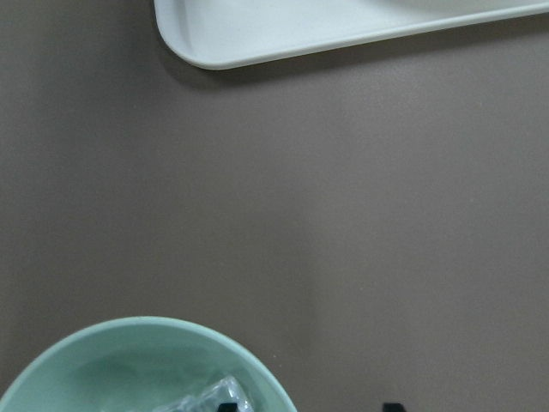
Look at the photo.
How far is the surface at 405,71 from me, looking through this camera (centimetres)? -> 22.9 cm
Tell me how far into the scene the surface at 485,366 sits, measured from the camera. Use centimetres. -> 20.2 cm
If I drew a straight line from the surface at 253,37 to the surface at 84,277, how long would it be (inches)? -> 6.6 in
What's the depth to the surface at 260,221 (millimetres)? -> 218 mm
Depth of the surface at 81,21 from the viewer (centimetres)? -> 24.2 cm
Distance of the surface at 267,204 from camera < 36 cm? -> yep
